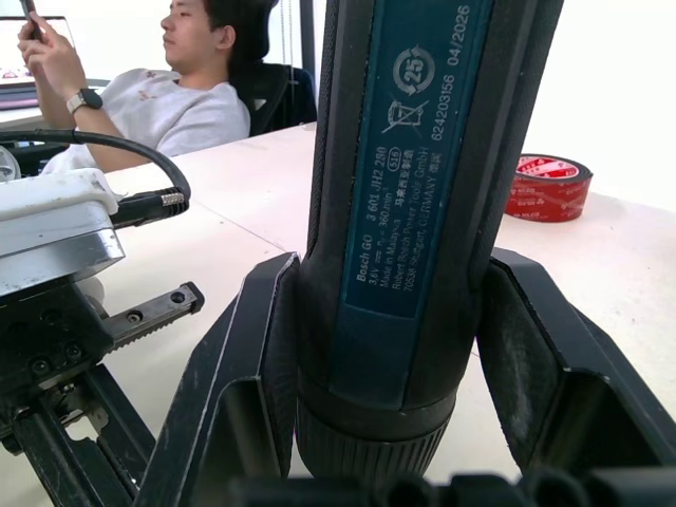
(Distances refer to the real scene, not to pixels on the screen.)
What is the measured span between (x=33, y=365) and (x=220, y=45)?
2.984 ft

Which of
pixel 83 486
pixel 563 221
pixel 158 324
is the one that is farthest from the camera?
pixel 563 221

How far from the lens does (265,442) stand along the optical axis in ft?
0.212

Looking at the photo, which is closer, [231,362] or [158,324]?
[231,362]

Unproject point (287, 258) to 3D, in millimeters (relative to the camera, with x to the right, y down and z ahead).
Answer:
(-10, 2, 86)

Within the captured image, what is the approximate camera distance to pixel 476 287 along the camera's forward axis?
2.95 inches

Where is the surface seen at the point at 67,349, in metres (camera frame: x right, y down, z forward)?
(-0.078, 0.029, 0.118)

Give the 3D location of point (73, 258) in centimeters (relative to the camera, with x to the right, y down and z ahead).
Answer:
(-6.2, 0.2, 9.7)

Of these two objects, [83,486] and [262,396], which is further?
[83,486]

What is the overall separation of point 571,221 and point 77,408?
455mm

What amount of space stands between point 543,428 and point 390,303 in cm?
3.0

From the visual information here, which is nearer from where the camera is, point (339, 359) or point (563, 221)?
point (339, 359)

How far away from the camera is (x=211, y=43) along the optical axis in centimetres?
86.7

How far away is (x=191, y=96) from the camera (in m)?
0.872

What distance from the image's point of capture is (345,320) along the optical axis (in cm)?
7.6

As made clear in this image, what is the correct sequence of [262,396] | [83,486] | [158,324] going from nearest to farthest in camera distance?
[262,396] < [83,486] < [158,324]

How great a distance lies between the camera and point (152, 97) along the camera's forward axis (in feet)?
2.853

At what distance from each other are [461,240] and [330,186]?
2.4cm

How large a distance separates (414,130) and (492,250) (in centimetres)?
3.2

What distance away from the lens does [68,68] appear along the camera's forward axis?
0.809 m

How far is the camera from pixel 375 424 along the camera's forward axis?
8.3cm

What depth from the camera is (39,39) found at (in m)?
0.800
